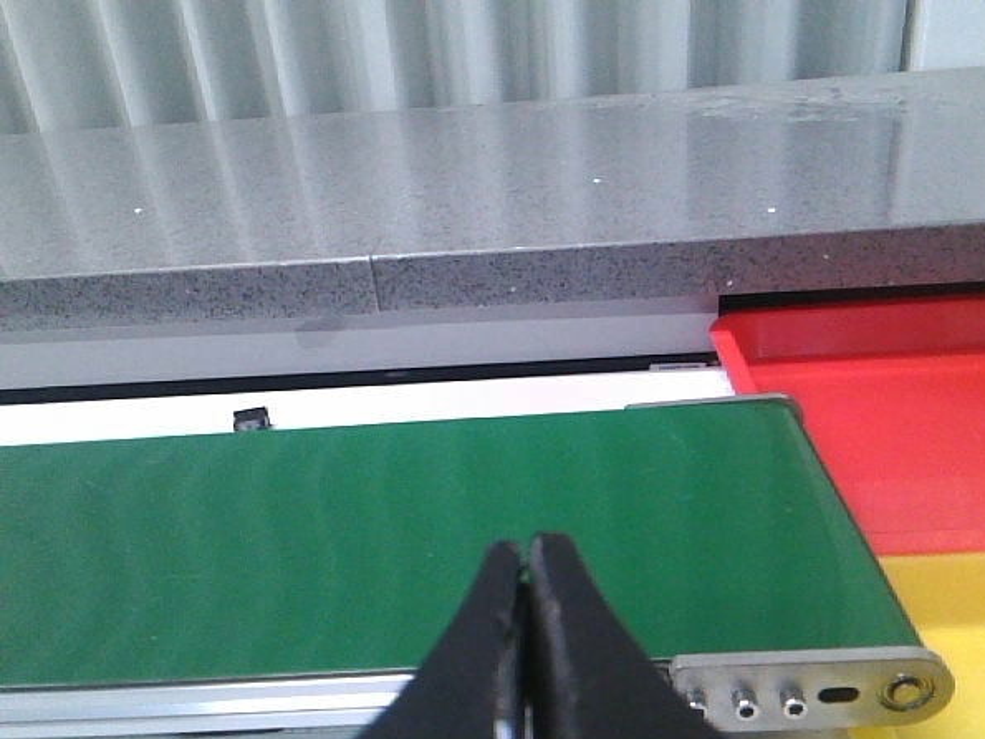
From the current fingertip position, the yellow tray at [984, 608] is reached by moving 18.0 centimetres to the right, 13.2 centimetres down and 18.0 centimetres forward.
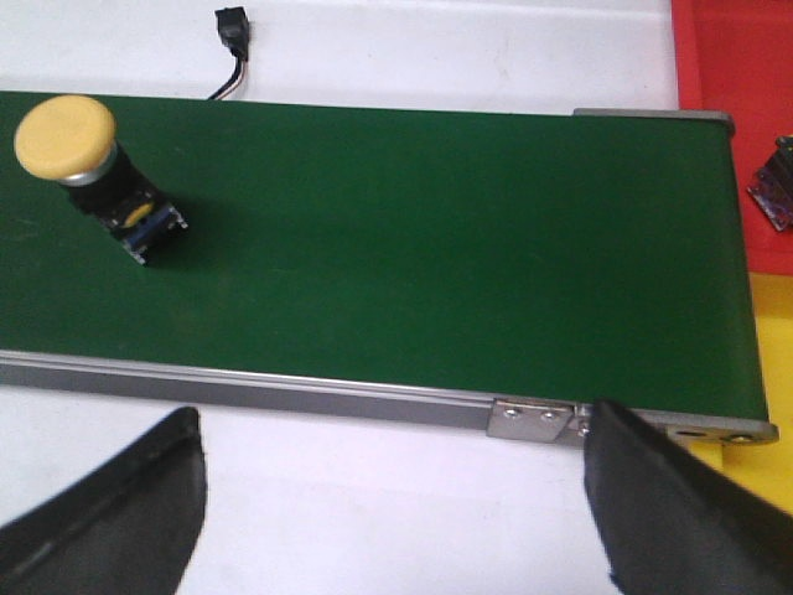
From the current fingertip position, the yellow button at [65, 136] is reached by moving 12.4 centimetres to the left, 4.2 centimetres up and 13.1 centimetres forward.
